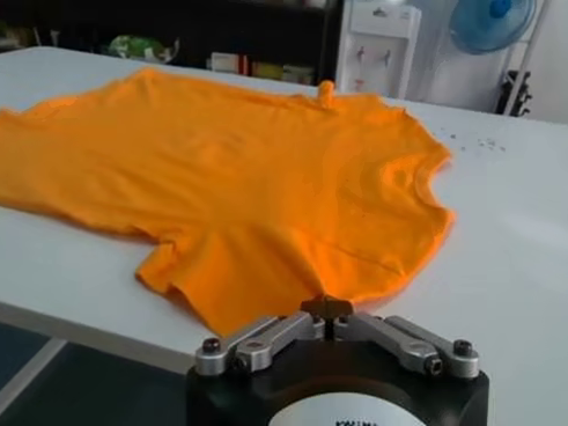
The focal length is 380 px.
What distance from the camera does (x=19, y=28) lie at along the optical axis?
2242 millimetres

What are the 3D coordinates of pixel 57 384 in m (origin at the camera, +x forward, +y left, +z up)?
(0.926, 0.538, -0.409)

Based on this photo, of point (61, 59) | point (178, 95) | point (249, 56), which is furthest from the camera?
point (249, 56)

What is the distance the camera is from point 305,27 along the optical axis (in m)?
1.82

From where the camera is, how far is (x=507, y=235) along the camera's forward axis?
0.35 meters

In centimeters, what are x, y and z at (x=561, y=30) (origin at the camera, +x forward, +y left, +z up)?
(159.6, -123.1, 80.8)

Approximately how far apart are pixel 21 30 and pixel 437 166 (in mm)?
2634

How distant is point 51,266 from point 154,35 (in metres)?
2.10

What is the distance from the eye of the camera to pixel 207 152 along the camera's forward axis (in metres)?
0.45

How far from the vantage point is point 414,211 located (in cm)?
36.0

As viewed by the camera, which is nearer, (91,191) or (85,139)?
(91,191)

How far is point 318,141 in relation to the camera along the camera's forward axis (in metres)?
0.49

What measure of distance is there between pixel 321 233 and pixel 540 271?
0.623 feet

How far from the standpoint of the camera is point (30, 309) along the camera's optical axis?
0.26m

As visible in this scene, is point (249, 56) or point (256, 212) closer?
point (256, 212)

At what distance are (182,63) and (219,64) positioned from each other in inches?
11.23

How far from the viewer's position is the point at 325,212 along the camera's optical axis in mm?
360

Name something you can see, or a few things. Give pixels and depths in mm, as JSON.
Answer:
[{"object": "shirt", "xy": [234, 174], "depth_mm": 411}]
